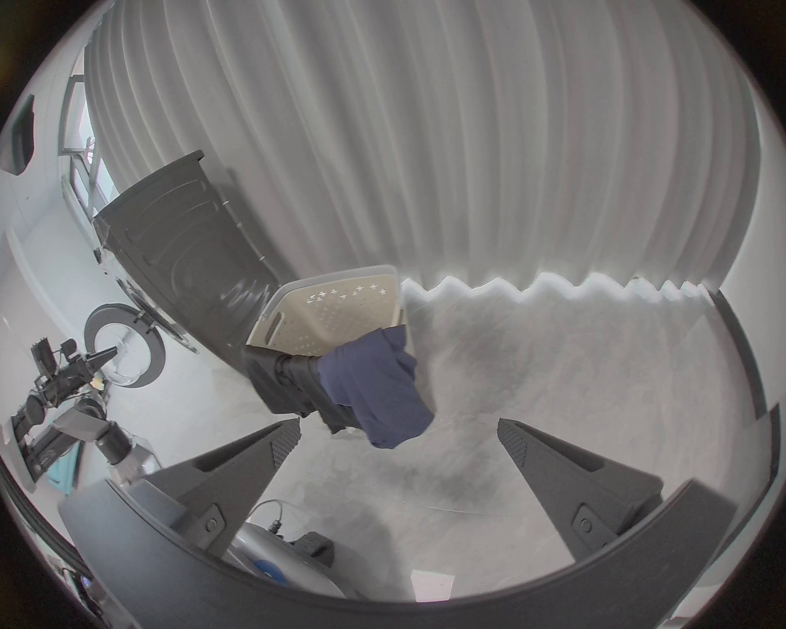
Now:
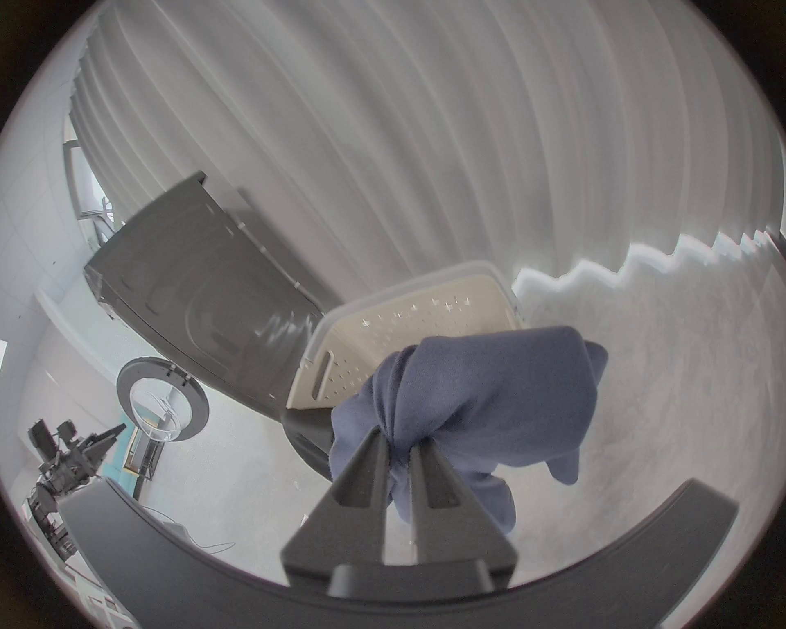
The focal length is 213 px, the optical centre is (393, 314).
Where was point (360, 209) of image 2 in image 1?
[324, 206]
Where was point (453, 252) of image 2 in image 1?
[391, 254]
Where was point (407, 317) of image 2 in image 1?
[340, 295]
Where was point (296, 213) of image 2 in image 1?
[271, 197]
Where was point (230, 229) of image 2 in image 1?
[216, 204]
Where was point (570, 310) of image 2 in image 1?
[475, 313]
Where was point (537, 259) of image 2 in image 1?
[458, 270]
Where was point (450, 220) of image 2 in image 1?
[391, 228]
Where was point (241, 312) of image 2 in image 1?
[216, 274]
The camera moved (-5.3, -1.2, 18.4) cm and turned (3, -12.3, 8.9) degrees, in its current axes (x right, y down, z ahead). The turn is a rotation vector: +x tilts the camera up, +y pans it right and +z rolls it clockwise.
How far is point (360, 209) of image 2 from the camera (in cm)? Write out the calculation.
Match in image 1: (324, 206)
Lens distortion: too large to triangulate
Depth by eye ≈ 62.1 cm
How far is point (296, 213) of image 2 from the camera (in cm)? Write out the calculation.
Match in image 1: (271, 197)
Lens distortion: too large to triangulate
Depth by eye ≈ 65.7 cm
